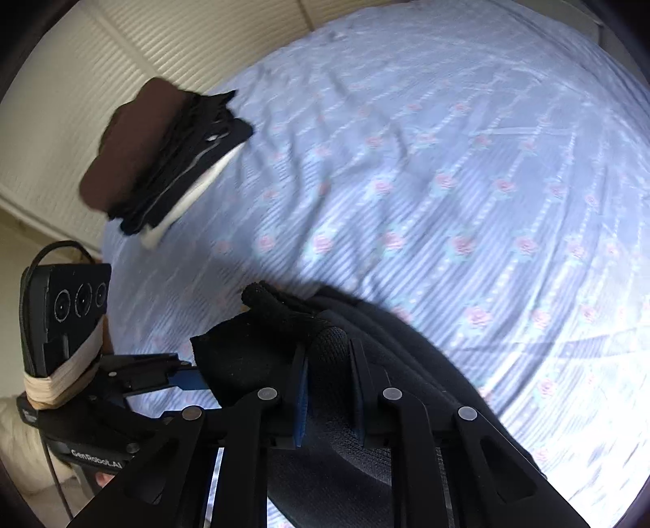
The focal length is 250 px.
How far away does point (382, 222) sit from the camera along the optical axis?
0.756 feet

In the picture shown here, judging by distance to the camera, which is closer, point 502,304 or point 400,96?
point 502,304

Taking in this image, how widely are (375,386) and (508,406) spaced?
0.552 feet

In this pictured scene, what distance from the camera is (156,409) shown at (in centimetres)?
26.3

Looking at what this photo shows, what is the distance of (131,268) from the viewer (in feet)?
1.177

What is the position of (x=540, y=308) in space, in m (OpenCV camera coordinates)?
(0.193, 0.027, 0.163)

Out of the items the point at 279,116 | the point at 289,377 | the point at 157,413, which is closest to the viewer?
the point at 289,377

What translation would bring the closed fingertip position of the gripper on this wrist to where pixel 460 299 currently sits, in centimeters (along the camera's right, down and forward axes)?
(11.2, -1.9, 6.2)

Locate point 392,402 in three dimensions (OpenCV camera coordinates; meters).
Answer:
(0.021, 0.040, 0.072)

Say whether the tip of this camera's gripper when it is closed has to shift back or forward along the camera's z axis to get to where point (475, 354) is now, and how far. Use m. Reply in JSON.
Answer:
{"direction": "forward", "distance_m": 0.046}

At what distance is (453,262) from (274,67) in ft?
1.881

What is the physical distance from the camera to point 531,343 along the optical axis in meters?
0.159

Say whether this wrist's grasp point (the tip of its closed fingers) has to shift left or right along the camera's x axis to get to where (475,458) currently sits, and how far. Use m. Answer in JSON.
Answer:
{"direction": "right", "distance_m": 0.039}

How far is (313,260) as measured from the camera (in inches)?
9.49

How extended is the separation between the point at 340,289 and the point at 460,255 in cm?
11.4

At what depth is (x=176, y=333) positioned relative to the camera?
0.919ft

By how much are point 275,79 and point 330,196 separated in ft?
1.207

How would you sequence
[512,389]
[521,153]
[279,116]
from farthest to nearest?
[279,116], [521,153], [512,389]

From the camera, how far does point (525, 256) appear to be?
179 mm

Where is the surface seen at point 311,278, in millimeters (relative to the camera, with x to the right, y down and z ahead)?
(-16, 0, 237)

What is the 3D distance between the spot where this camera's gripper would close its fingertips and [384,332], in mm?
55

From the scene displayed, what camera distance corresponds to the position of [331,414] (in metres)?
0.111

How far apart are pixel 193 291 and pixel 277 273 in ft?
0.415

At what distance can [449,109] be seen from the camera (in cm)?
24.1

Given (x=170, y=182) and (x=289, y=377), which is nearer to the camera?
(x=289, y=377)

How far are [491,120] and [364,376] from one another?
1.104 feet

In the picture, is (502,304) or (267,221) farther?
(267,221)
